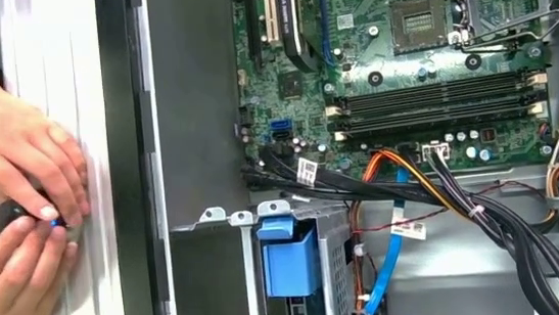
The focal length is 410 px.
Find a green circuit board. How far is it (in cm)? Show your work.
Pixel: (390, 28)
Edge pixels: (237, 58), (548, 58)
Size in the image = 548 - 237 = 311 px
Real size: about 24.8 cm
Distance from the camera = focal length * real size / size in the image = 410 * 24.8 / 311 = 32.7 cm
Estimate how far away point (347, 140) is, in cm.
32.7
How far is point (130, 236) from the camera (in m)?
0.204
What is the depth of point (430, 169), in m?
0.297
